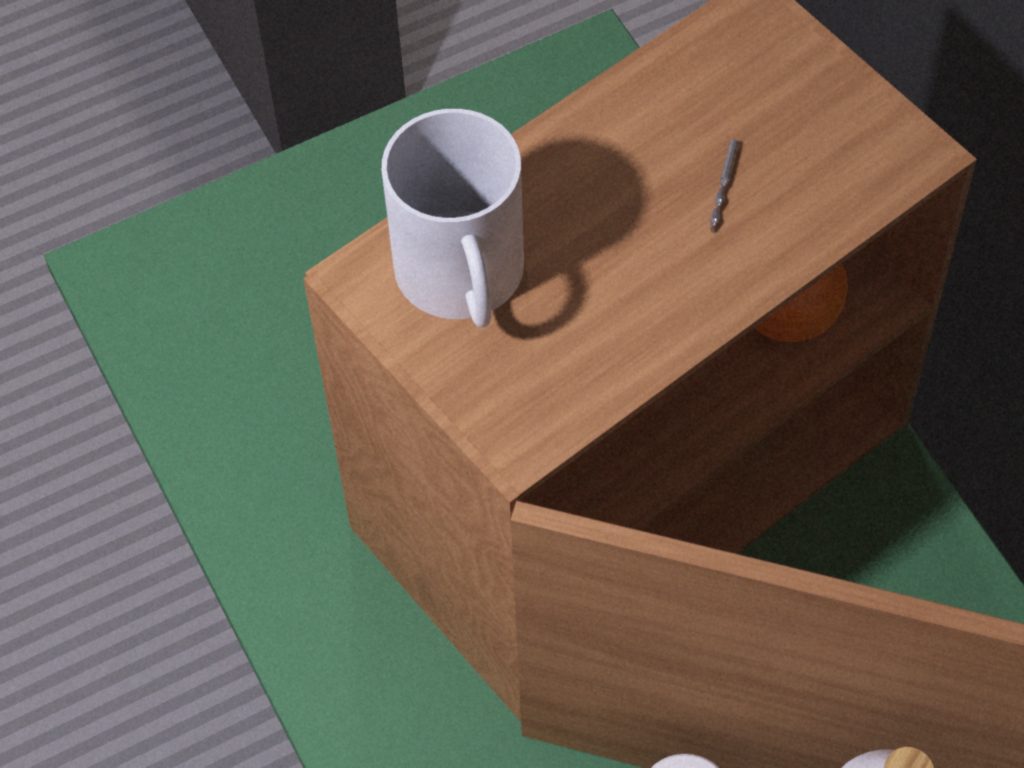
lens-to-mug @ (455,184) distance (meters) ... 1.49
camera distance difference point (918,418) vs point (647,530) (meters) ... 0.53
point (747,741) camera range (meters) ... 1.60
camera depth of point (476,650) (meters) ... 1.71
camera range to point (799,444) (meters) ... 1.83
distance from camera to point (294,193) (meters) ... 1.98
the mug @ (455,184) ↔ point (294,193) distance (meters) ... 0.51
Distance (point (918,418), point (518,332)) (meters) ... 0.95
